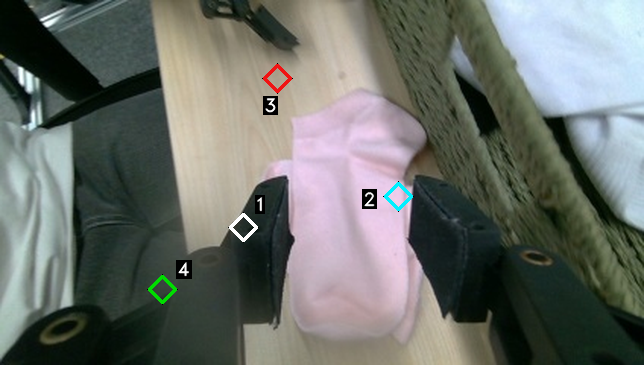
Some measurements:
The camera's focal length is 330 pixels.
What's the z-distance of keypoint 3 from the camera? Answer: 26.9 cm
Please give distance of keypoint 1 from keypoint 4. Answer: 31.1 cm
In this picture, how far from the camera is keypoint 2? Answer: 22.8 cm
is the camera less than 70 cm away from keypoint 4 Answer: yes
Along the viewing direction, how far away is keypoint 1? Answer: 7.4 cm
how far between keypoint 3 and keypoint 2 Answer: 13.6 cm
